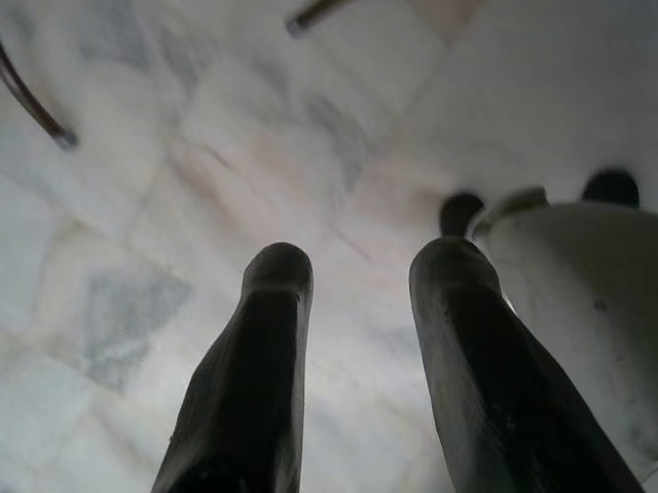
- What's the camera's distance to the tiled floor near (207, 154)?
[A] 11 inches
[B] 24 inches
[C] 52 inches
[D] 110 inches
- [B]
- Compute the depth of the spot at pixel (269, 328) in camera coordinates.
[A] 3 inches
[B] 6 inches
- [A]
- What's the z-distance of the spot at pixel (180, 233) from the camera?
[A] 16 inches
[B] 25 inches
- [B]
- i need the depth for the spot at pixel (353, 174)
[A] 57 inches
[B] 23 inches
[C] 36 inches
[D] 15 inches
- [B]
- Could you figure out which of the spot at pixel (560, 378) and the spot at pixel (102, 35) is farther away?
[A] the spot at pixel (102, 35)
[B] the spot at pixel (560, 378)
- [A]
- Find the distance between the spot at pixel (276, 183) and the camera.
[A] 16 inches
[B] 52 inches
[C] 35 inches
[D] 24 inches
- [D]
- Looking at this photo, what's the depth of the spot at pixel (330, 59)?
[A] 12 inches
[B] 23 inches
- [B]
